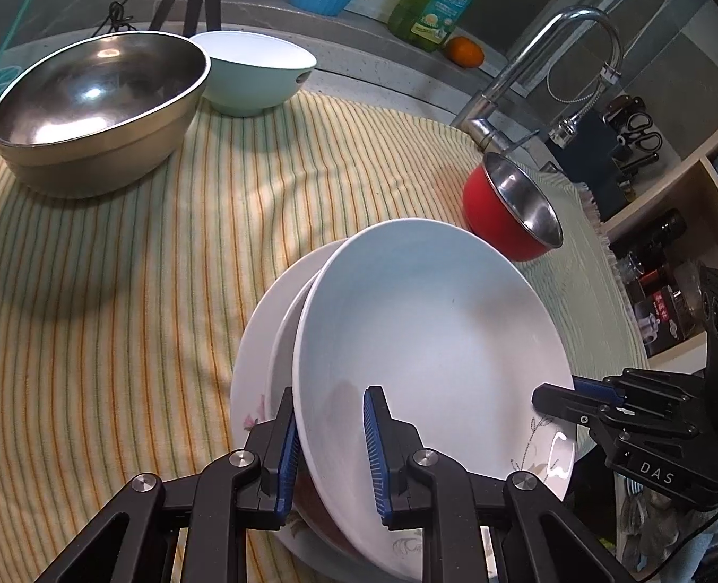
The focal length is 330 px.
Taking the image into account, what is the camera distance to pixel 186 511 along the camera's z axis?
0.185 ft

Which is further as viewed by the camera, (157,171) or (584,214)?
(584,214)

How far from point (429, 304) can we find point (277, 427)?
0.113 metres

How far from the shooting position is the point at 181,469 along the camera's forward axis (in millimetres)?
110

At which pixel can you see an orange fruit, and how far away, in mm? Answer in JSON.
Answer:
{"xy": [465, 49], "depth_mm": 414}

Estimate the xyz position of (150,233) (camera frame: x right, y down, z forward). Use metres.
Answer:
(-0.113, -0.034, 0.150)

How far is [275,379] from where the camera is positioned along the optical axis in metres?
0.114

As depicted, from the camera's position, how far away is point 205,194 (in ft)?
0.574

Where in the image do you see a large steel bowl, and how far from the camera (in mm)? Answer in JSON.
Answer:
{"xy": [96, 107], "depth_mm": 136}

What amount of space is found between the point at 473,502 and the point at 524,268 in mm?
285

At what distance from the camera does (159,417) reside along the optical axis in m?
0.116

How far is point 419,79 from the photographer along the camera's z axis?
0.433m

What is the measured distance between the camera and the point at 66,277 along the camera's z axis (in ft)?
0.385

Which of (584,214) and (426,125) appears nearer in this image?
(426,125)

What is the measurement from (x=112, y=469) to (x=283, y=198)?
0.178 metres

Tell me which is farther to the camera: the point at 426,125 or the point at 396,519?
the point at 426,125

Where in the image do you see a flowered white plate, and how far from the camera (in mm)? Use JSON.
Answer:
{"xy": [256, 362], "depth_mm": 120}

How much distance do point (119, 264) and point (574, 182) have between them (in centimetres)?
74.0

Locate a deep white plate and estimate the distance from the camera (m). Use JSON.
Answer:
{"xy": [425, 341], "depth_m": 0.168}

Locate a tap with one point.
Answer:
[525,57]

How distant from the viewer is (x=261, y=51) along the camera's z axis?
0.209 m

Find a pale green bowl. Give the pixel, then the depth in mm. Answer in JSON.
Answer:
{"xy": [256, 70], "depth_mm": 169}

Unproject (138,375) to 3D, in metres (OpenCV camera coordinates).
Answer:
(-0.099, 0.037, 0.119)
